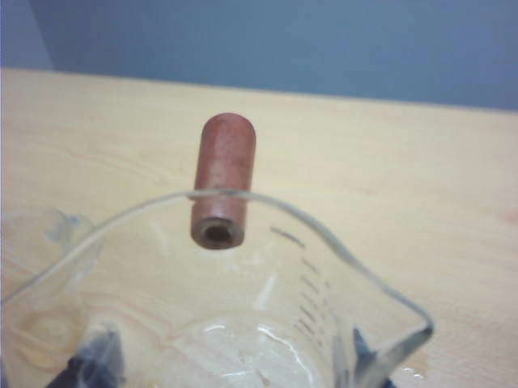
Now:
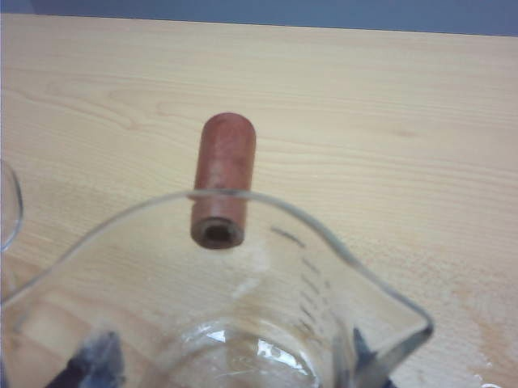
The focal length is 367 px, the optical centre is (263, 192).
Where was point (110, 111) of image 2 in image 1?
[142, 168]
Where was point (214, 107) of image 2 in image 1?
hidden
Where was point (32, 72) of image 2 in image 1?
[73, 131]
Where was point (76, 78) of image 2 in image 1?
[111, 138]
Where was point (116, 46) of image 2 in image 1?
[141, 109]
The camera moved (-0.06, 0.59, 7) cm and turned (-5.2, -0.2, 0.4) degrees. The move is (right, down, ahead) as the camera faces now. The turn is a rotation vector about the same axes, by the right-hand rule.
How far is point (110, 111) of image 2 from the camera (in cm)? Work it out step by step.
Same point in image 1: (142, 168)
Lens distortion: small
With the camera's turn undone = (142, 168) rotated by (5.2, 0.2, -0.4) degrees = (142, 135)
Shift in x = 142 - 110 = 32 px
Pixels from centre = 142 - 263 = -121 px
Depth = (focal length · move right - pixels from centre · move ahead) / shift = (367 · (-0.06) - (-121) · 7) / 32 = (-22.02 - (-847)) / 32 = 824.98 / 32 = 25.8 cm
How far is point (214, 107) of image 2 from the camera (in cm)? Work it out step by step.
Same point in image 1: hidden, so can't triangulate
Depth by eye ≈ 25.3 cm
